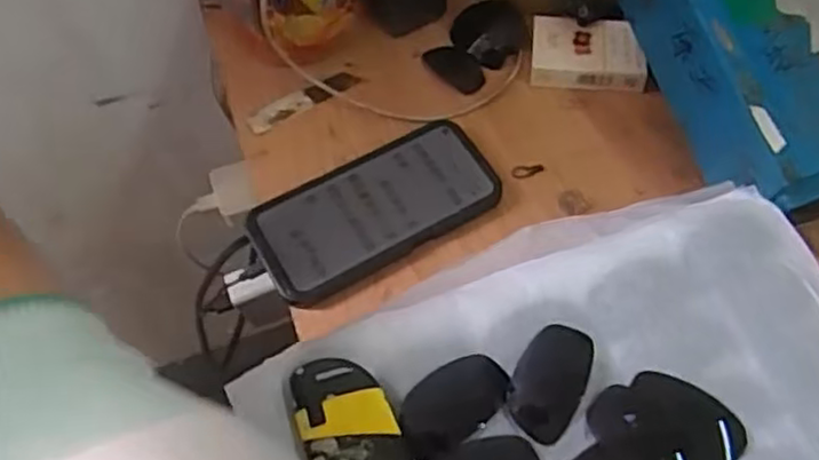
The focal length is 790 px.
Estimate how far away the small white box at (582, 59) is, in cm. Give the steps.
Opposite edges: (531, 53), (646, 61)
Physical size parallel to the image plane ≈ 9.1 cm
Size in the image = √((646 - 531)² + (61 - 53)²) = 115 px
Depth = focal length × physical size / size in the image = 790 × 9.1 / 115 = 62.5 cm
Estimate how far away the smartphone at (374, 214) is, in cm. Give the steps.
Opposite edges: (265, 266), (485, 157)
Physical size parallel to the image plane ≈ 16.9 cm
Size in the image = √((485 - 265)² + (266 - 157)²) = 246 px
Depth = focal length × physical size / size in the image = 790 × 16.9 / 246 = 54.3 cm
